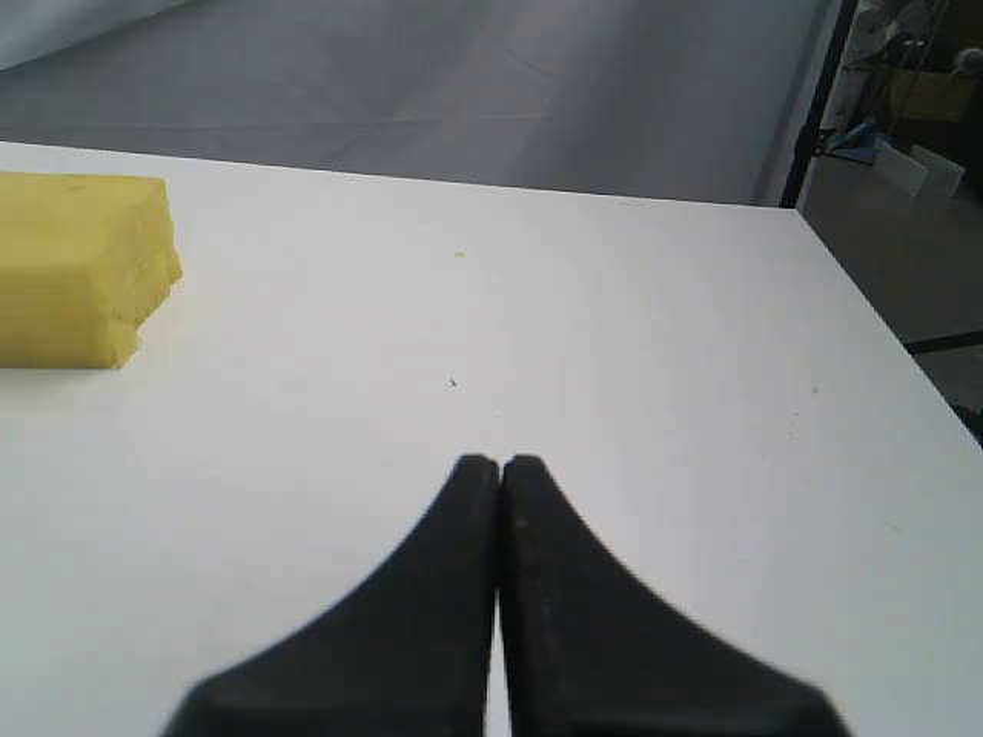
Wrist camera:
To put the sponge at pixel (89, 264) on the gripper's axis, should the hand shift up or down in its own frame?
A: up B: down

B: down

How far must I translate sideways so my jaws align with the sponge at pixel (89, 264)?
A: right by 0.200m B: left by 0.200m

B: left by 0.200m

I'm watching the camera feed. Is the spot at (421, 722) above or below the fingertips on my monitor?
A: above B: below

B: below

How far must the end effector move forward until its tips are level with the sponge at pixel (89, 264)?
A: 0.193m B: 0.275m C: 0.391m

B: 0.275m

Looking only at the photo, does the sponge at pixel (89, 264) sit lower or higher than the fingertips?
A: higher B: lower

A: higher

